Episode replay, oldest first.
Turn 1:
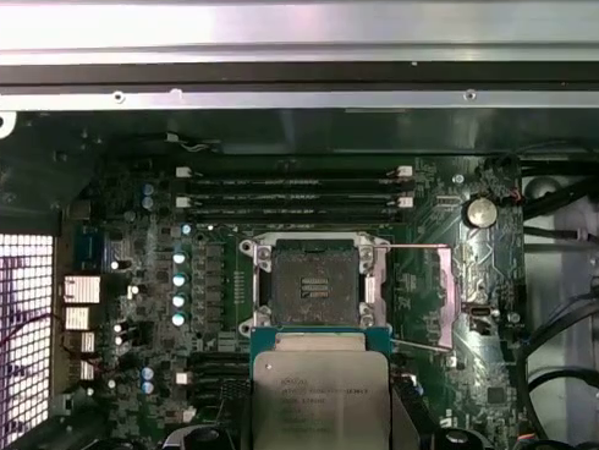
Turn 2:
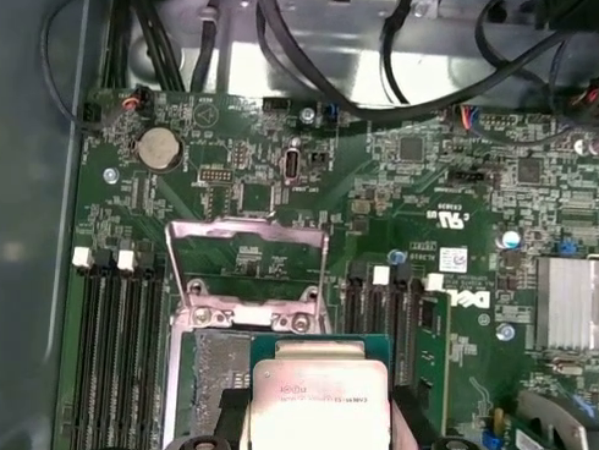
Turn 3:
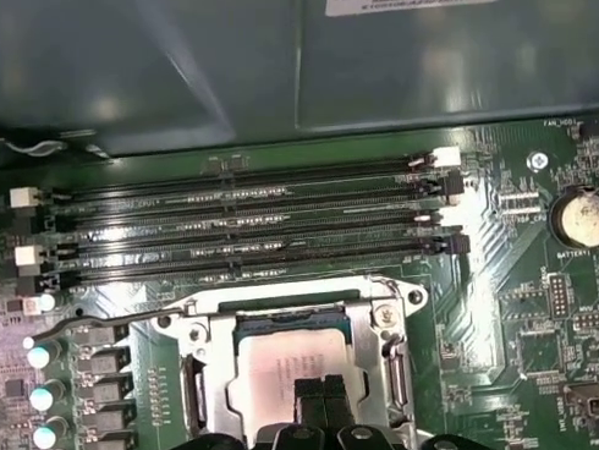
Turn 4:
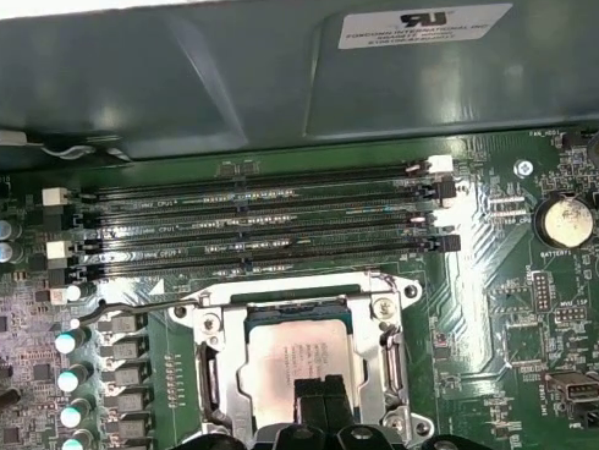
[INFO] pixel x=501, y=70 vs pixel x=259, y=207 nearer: pixel x=501, y=70
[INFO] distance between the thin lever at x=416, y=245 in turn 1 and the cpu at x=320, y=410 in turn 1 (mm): 194
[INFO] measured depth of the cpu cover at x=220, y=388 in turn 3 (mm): 175
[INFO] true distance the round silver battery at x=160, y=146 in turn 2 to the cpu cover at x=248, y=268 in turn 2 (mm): 72
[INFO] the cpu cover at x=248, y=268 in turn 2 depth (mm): 234
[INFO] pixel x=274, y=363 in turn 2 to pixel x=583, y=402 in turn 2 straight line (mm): 168
